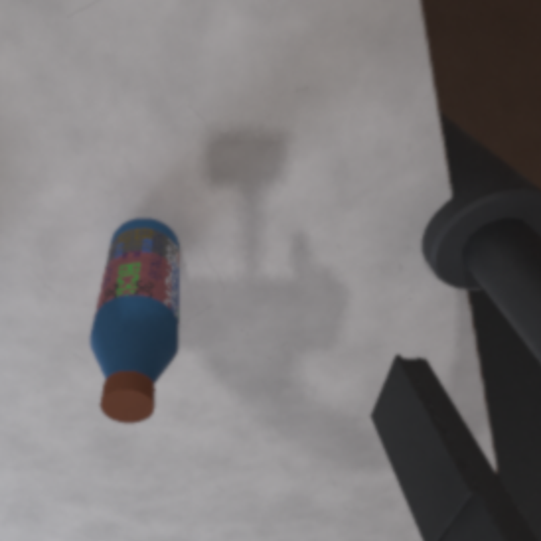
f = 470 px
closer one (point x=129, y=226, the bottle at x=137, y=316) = bottle at x=137, y=316
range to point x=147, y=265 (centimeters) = 30
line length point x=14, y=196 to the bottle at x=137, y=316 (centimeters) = 15
